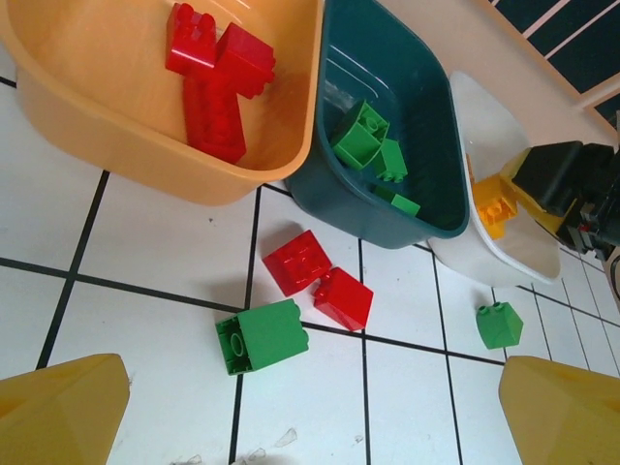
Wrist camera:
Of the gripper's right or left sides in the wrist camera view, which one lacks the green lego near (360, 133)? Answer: Left
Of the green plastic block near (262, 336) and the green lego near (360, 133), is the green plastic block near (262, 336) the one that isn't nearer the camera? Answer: No
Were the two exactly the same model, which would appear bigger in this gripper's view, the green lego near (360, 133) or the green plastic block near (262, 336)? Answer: The green plastic block
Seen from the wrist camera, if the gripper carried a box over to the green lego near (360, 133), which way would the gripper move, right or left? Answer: Right
